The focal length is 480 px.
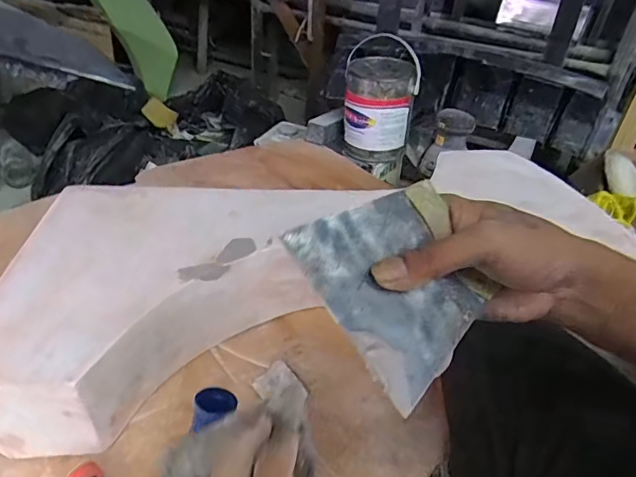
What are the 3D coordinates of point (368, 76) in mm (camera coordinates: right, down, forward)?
(113, -364, 1076)

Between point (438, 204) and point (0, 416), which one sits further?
point (0, 416)

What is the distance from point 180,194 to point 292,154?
488mm

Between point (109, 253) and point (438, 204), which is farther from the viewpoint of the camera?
point (109, 253)

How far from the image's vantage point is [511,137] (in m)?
1.333

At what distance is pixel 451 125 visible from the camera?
103.8 cm

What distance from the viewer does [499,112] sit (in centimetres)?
128.7

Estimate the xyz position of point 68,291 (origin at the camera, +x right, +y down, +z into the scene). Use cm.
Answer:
(-29.2, 6.2, 56.3)

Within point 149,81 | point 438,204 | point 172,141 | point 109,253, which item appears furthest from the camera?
point 149,81

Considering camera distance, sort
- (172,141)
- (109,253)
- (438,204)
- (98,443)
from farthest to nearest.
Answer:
(172,141) > (109,253) > (98,443) > (438,204)

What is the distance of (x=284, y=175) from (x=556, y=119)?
72.7 centimetres

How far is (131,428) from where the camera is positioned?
58.1 cm

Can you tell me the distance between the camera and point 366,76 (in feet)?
3.536

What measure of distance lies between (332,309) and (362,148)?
3.074 feet

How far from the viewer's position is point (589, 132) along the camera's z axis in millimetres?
1256

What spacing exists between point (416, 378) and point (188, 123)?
1486 millimetres

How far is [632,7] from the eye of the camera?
1.484 metres

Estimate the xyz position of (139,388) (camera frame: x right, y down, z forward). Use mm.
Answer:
(-212, 179, 571)

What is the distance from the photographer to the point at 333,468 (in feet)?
1.792

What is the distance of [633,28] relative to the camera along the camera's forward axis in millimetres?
1401

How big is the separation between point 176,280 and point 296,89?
158.1 centimetres

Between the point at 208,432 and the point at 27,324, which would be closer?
the point at 208,432

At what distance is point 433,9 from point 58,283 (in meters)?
1.447
